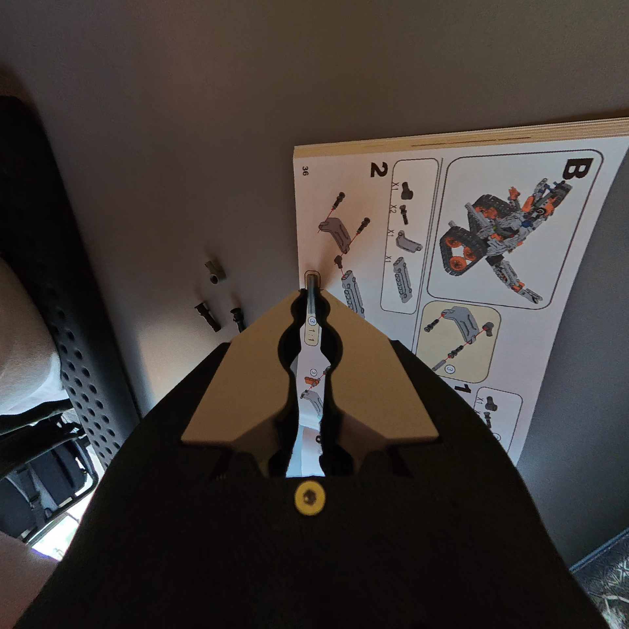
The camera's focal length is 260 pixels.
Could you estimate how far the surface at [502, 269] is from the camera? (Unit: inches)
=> 4.6 inches
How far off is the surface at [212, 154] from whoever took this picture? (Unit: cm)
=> 14.8 centimetres
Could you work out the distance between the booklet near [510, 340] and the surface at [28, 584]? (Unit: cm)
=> 46.3 centimetres
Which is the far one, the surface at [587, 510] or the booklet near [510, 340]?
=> the surface at [587, 510]
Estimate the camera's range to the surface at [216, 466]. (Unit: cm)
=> 5.9 centimetres
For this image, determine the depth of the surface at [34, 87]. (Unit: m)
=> 0.176 metres
